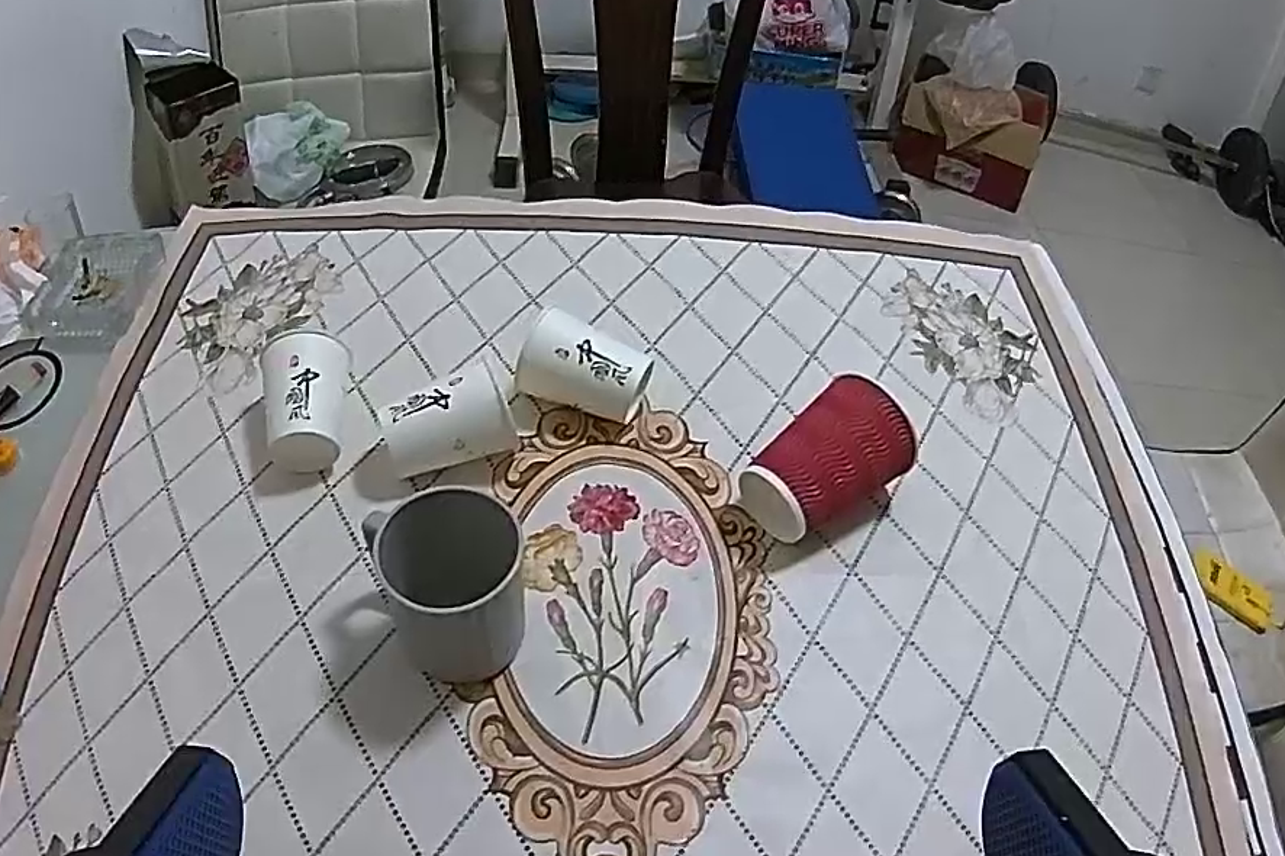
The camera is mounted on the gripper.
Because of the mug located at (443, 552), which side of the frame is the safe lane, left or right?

Right.

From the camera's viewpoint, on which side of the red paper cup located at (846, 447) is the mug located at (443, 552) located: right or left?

Left.

